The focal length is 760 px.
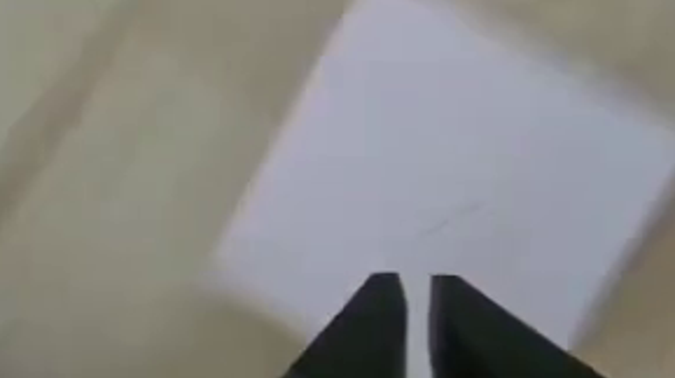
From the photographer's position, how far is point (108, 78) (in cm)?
17.4

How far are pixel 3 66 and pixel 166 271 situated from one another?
62 millimetres

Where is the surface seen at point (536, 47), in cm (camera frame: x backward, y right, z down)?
(-15.8, 4.2, -3.0)

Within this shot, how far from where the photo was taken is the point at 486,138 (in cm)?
15.2

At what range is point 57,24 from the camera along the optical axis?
6.89 inches

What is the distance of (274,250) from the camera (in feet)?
0.519

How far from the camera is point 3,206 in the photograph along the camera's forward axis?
0.593 ft

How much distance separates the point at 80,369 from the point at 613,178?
128 mm

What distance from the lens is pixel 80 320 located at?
0.180m

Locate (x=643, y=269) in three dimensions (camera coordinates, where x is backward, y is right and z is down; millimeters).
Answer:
(-158, 64, 17)

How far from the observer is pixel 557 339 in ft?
0.508

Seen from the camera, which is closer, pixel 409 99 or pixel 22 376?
pixel 409 99

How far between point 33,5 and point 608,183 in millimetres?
134

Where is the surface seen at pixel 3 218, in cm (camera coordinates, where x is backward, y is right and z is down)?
(-18.1, -7.9, 0.7)

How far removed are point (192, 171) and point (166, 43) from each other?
30 mm

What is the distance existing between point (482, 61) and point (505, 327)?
77 millimetres

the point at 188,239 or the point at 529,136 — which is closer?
the point at 529,136

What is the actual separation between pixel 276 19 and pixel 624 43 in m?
0.074

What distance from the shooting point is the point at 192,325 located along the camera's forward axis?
0.175m

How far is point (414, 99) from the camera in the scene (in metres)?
0.153
